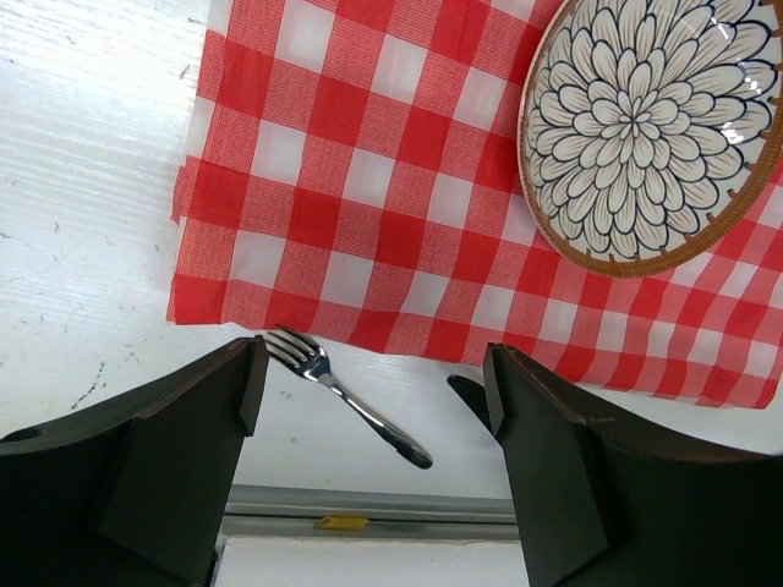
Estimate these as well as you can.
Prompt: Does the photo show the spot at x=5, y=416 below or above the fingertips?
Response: below

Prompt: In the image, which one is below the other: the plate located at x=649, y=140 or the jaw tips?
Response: the jaw tips

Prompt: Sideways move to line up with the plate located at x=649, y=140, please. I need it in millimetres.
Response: 182 mm to the right

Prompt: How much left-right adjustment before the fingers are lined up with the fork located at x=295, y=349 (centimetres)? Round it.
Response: 6 cm to the left

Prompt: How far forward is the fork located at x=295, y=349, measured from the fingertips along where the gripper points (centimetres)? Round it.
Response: roughly 10 cm

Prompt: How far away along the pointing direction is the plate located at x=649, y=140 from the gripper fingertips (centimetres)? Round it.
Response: roughly 21 cm

